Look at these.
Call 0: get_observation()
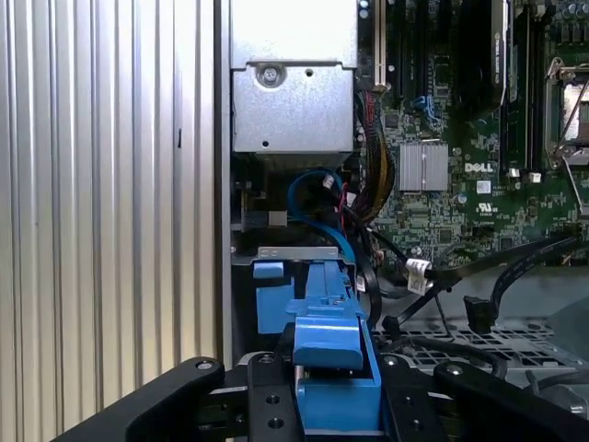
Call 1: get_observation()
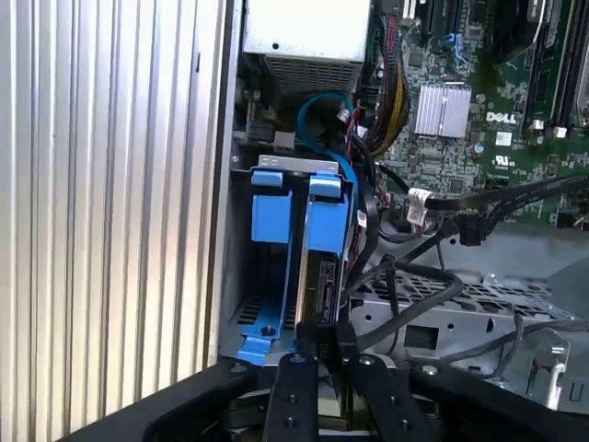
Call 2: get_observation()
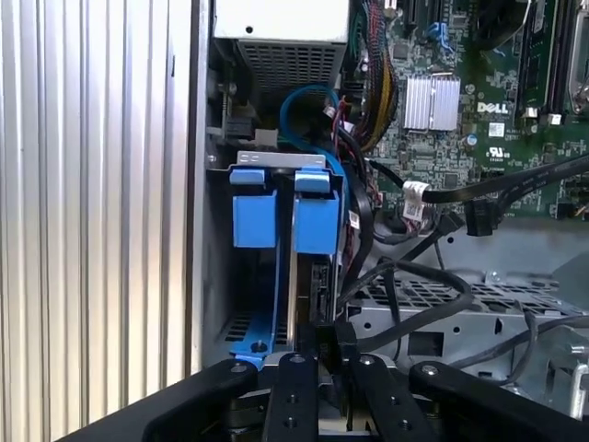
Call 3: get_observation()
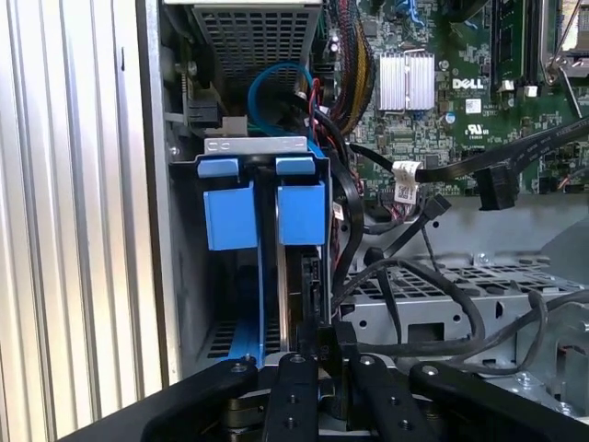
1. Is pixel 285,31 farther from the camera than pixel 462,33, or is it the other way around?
Pixel 462,33 is the farther one.
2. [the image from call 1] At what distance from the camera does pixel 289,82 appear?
Estimated at 23.3 cm.
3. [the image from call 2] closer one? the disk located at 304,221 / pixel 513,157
The disk located at 304,221 is nearer.
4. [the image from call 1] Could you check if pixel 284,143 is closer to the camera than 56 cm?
Yes.
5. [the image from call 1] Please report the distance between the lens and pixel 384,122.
About 26.2 cm.
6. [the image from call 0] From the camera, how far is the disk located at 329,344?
10.4 cm or so.
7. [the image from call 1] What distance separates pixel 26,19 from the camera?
That's 34.9 cm.
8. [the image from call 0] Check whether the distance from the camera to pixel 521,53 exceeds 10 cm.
Yes.
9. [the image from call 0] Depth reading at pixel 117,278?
I'd estimate 35.7 cm.
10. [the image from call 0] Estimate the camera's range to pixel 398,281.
It's roughly 34.0 cm from the lens.
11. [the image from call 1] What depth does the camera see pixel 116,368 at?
Close to 39.0 cm.
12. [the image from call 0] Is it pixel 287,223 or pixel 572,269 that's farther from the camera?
Pixel 572,269 is further.
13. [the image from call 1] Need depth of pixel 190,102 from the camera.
Close to 35.2 cm.
